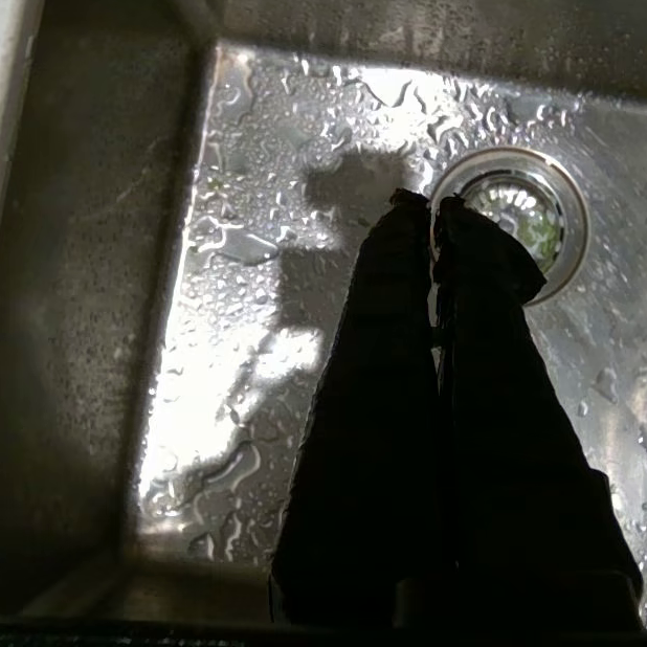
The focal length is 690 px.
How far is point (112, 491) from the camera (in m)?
0.463
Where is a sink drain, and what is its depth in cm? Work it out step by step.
Position in the image: (513, 184)
Edge pixels: (469, 156), (577, 266)
Size in pixels = sqrt((577 - 469)^2 + (266 - 156)^2) = 154 px
True size: about 11.1 cm
Distance from the camera = focal length * true size / size in pixels = 690 * 11.1 / 154 = 49.7 cm
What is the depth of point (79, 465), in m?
0.405
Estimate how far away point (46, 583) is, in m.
0.388
